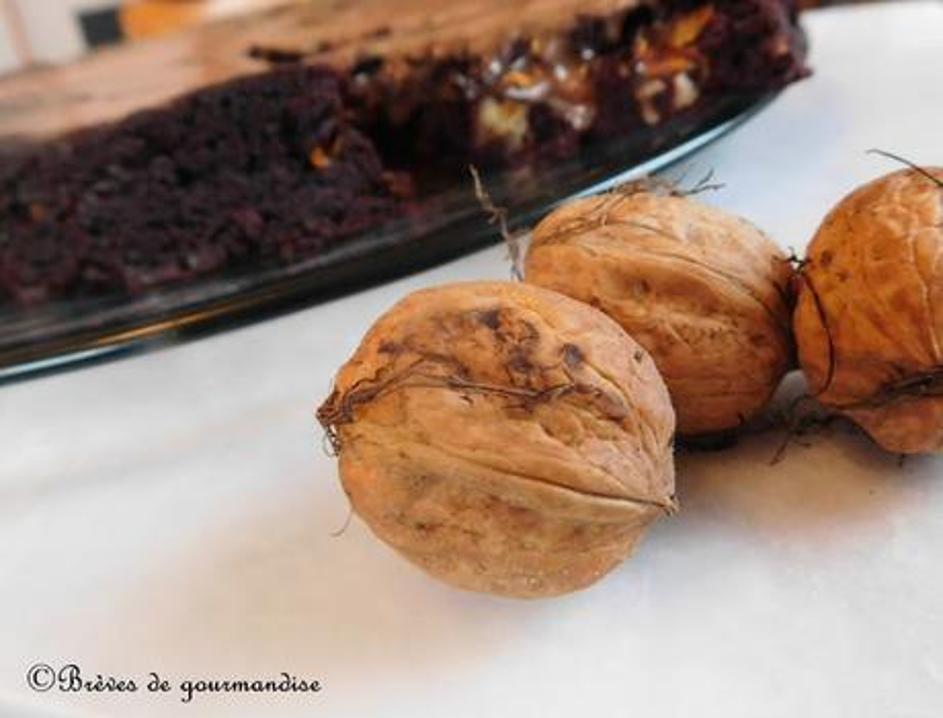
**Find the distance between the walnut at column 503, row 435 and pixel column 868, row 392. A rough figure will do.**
roughly 5 centimeters

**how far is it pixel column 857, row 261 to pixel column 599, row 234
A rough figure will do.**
roughly 3 centimeters

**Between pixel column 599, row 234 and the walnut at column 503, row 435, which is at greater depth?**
pixel column 599, row 234

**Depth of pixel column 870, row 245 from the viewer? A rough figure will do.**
roughly 17 centimeters

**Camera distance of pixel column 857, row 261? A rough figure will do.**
roughly 17 centimeters

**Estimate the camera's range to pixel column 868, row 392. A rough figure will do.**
roughly 17 centimeters

